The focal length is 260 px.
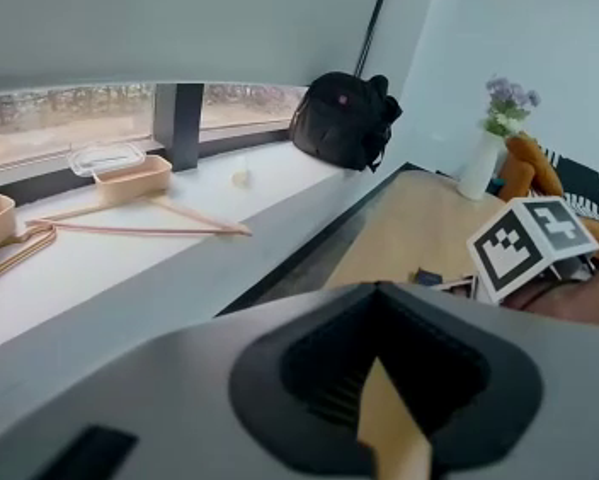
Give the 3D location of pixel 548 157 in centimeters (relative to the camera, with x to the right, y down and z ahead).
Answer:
(199.6, -54.8, 138.8)

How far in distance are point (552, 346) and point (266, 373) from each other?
7.6 cm

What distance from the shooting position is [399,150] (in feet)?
5.278

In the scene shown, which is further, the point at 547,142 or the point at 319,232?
the point at 547,142

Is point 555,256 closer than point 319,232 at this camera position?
Yes

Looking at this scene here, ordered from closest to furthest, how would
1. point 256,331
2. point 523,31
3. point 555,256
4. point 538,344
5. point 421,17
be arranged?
point 538,344, point 256,331, point 555,256, point 421,17, point 523,31

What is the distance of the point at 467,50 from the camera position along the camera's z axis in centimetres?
139.3

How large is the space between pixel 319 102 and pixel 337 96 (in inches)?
2.88

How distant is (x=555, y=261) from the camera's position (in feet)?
0.433

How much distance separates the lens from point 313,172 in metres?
0.870

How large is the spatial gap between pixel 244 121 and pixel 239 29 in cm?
42.3

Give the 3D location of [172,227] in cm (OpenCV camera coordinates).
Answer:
(-26.1, -1.7, 54.0)

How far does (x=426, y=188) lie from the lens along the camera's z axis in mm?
768

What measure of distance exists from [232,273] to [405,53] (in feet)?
3.941

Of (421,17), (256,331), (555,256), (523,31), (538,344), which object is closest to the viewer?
(538,344)

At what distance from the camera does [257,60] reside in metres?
0.641

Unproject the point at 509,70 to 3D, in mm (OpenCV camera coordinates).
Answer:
(1634, -1276, 1277)

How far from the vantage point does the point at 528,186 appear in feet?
3.916

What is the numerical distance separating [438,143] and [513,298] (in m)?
2.225

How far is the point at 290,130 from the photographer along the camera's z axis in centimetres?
95.8

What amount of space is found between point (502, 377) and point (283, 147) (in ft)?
3.401

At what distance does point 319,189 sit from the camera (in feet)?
2.808

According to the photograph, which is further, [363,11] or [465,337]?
[363,11]
